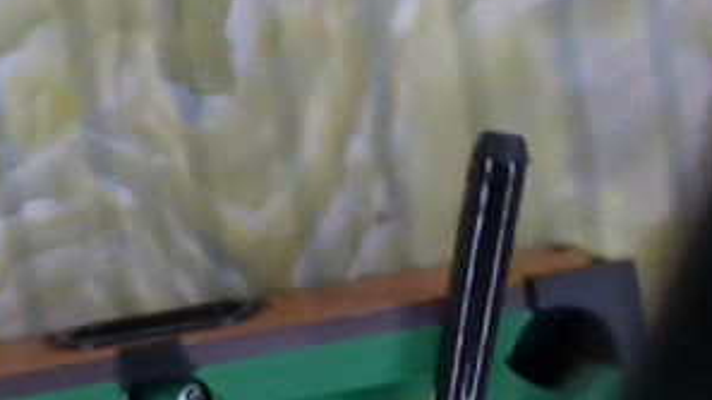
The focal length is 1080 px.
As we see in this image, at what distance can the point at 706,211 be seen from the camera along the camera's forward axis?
1.608ft

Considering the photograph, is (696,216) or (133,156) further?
(696,216)

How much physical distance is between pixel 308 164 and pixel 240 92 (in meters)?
0.04

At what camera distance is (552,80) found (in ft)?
1.55

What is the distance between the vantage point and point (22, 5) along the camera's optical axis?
1.423 ft

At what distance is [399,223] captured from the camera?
468mm

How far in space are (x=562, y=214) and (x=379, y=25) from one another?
0.11 m

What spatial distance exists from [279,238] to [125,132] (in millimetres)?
79

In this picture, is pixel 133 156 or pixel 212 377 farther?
pixel 133 156

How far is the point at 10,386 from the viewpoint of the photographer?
37.5cm

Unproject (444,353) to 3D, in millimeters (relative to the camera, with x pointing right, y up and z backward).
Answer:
(31, -54, -388)

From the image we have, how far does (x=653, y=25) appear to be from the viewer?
0.48 meters

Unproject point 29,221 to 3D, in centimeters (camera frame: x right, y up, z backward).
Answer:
(-13.6, -0.9, -44.1)

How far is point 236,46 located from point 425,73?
0.264 ft

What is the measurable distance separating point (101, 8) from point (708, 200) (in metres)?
0.27

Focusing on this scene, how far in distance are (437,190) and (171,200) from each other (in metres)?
0.11

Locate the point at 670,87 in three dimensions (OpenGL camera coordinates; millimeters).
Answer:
(132, 48, -483)

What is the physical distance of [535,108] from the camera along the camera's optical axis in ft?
1.55

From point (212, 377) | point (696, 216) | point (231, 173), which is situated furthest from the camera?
point (696, 216)

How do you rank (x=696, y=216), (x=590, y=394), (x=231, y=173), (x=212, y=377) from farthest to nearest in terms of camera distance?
(x=696, y=216) > (x=231, y=173) > (x=590, y=394) > (x=212, y=377)

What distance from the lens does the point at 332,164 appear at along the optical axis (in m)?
0.46

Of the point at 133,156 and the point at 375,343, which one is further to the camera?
the point at 133,156

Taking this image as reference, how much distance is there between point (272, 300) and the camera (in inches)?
17.42
